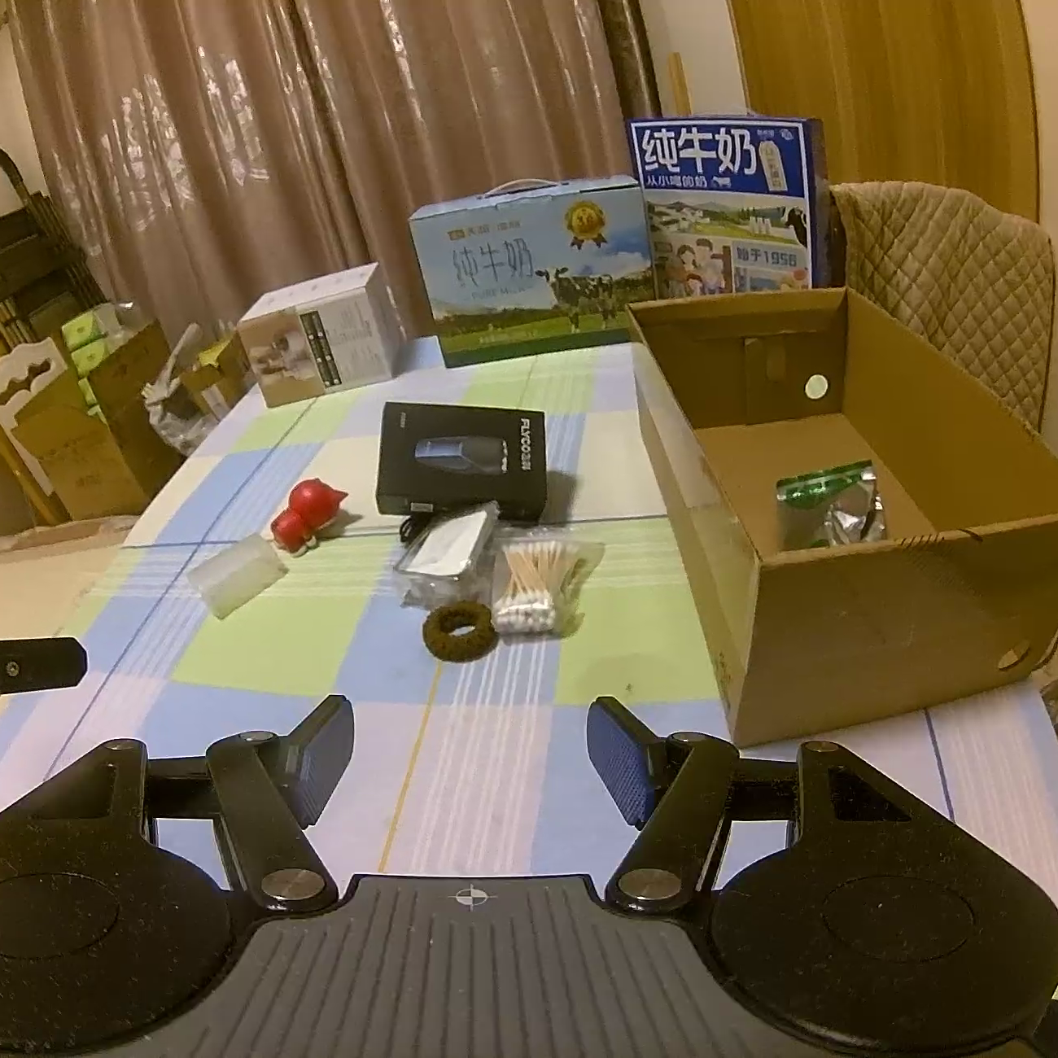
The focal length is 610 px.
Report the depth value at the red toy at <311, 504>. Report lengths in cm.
51.0
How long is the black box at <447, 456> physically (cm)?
12.4
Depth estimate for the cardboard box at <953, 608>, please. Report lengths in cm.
21.5
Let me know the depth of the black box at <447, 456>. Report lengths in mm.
444
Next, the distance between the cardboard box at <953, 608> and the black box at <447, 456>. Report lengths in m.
0.346
